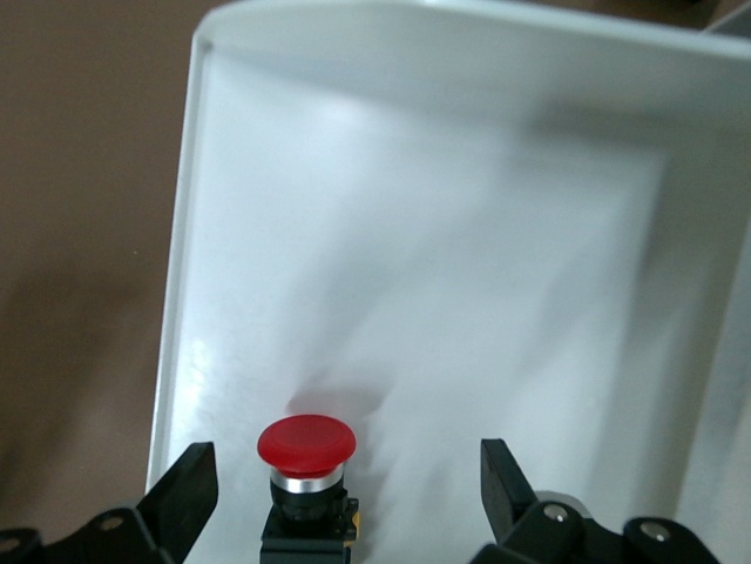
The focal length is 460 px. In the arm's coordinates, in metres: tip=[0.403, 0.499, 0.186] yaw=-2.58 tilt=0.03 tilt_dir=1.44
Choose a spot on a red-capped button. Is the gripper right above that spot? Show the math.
Red-capped button: pixel (303, 445)
Going straight down, the gripper lands at: (355, 398)
Error right in the image ≈ -0.021 m
Error up in the image ≈ -0.011 m
Image right, in the arm's axes = (cos(yaw), sin(yaw)) = (cos(-2.58), sin(-2.58)) = (-0.846, -0.533)
Image up, in the arm's axes = (-sin(yaw), cos(yaw)) = (0.533, -0.846)
Move = error right × image right + error up × image up = -0.021 × (-0.846, -0.533) + (-0.011) × (0.533, -0.846) = (0.012, 0.020) m
New position = tip + move = (0.403, 0.499) + (0.012, 0.020) = (0.415, 0.519) m
Distance to move = √(0.012² + 0.020²) = 0.023 m
Lined up (within 0.02 m)? 0.023 ≥ 0.02, so no
